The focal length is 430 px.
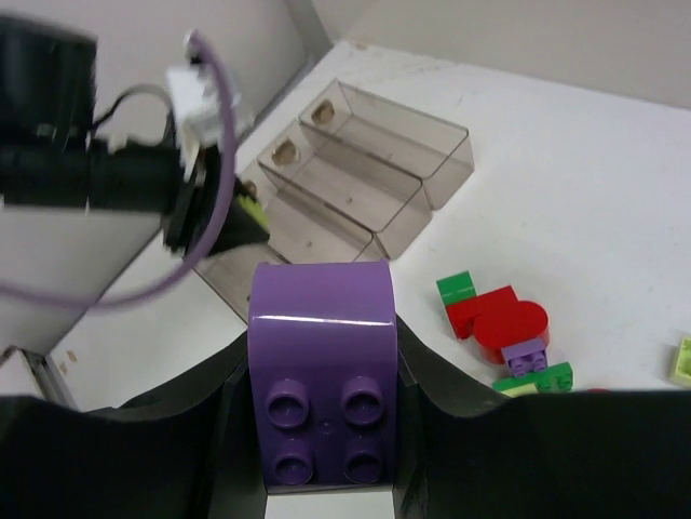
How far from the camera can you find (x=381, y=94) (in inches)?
25.04

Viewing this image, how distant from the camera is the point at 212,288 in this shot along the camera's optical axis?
57.3 cm

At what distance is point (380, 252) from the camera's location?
462 mm

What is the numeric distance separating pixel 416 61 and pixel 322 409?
653mm

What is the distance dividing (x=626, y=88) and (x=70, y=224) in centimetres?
77.6

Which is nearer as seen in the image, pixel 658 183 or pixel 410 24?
pixel 658 183

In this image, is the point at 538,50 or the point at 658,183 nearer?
the point at 658,183

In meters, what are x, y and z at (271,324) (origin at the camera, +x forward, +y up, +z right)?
(0.092, -0.013, -0.016)

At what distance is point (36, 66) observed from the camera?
24.8 cm

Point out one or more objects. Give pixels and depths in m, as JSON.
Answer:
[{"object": "purple brick", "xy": [320, 314], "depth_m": 0.094}]

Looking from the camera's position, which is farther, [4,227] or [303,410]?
[4,227]

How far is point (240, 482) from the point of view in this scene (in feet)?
0.276

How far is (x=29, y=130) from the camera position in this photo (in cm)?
26.7

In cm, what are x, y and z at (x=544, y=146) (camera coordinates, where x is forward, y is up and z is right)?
(48.8, 13.3, 22.7)

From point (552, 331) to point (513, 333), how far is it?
5.6 cm

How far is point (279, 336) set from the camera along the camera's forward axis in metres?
0.092

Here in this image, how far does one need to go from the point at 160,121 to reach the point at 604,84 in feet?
2.068

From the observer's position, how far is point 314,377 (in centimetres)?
9.3
